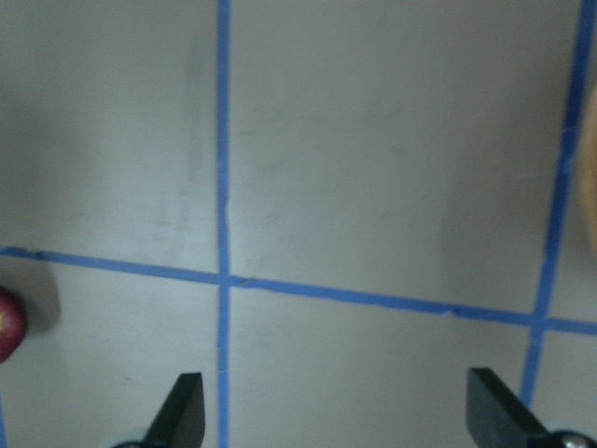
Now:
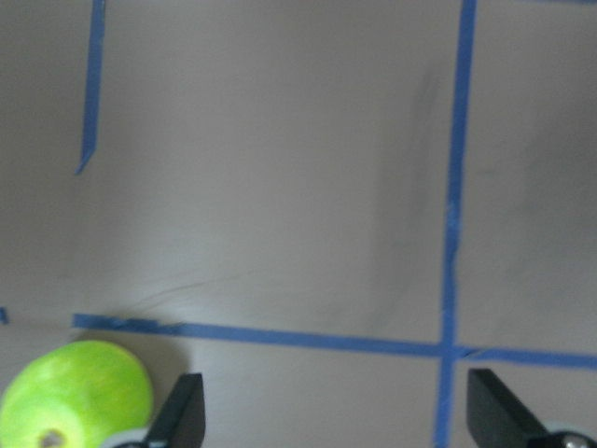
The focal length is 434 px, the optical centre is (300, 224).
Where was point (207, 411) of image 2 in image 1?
[65, 313]
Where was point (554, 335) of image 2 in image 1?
[305, 271]
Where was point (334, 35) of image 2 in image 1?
[119, 15]
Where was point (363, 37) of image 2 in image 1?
[142, 15]
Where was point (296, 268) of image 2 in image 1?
[111, 211]
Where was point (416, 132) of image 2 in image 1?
[189, 99]
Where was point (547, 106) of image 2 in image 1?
[294, 73]
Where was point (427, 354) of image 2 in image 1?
[209, 281]
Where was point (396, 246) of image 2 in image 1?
[181, 196]
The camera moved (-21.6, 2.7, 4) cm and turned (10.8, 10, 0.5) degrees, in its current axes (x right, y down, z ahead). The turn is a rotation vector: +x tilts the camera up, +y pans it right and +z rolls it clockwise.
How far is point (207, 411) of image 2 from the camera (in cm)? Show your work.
Same point in image 1: (65, 313)
Lens distortion: small
Corrected for the turn = (65, 313) rotated by (-10.8, -10, -0.5) degrees = (-64, 424)
Shift in x = -64 - 207 = -271 px
Pixels from centre = -64 - 300 = -364 px
Depth = (focal length * move right - pixels from centre * move ahead) / shift = (434 * (-21.6) - (-364) * 4) / (-271) = (-9374.4 - (-1456)) / (-271) = -7918.4 / (-271) = 29.2 cm
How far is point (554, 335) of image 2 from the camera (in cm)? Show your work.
Same point in image 1: (305, 271)
Lens distortion: small
Corrected for the turn = (305, 271) rotated by (-10.8, -10, -0.5) degrees = (228, 358)
Shift in x = 228 - 554 = -326 px
Pixels from centre = 228 - 300 = -72 px
Depth = (focal length * move right - pixels from centre * move ahead) / shift = (434 * (-21.6) - (-72) * 4) / (-326) = (-9374.4 - (-288)) / (-326) = -9086.4 / (-326) = 27.9 cm
